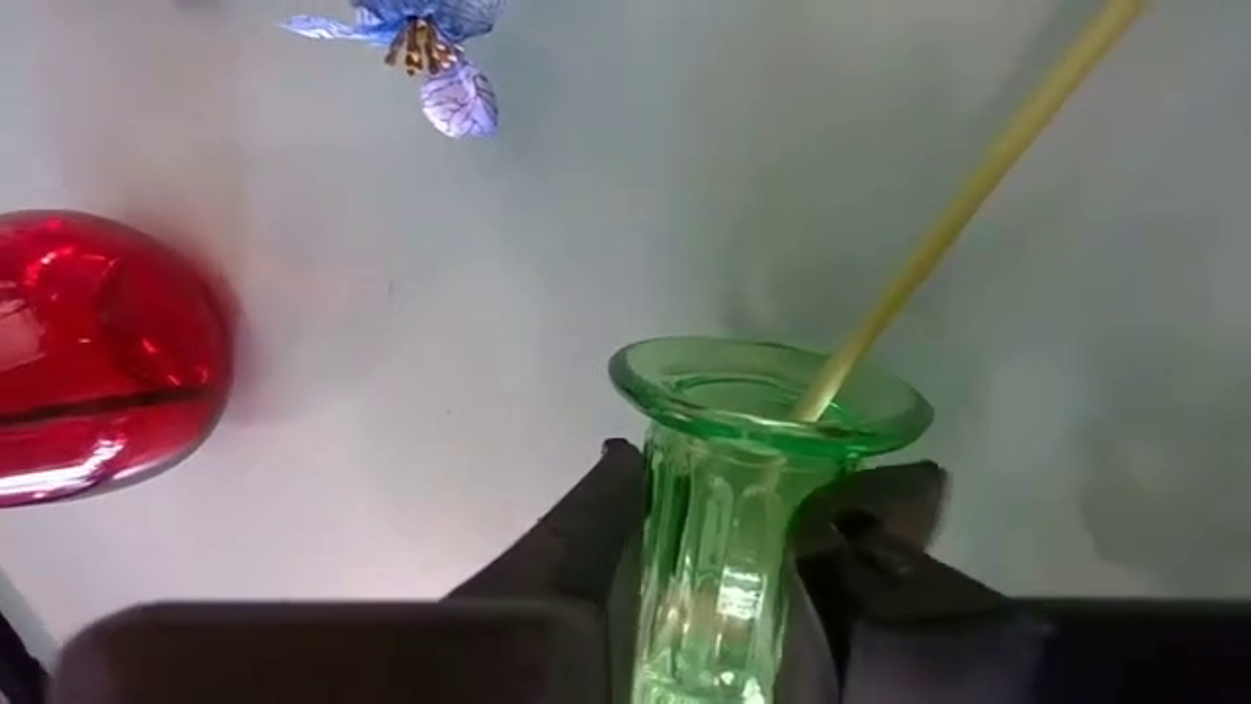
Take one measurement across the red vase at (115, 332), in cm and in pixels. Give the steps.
Actual span ≈ 6.3 cm
Edge pixels: (115, 223), (115, 485)
Apparent span = 485 - 223 = 262 px
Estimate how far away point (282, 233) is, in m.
0.146
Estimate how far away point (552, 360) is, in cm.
13.6
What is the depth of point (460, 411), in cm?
14.8
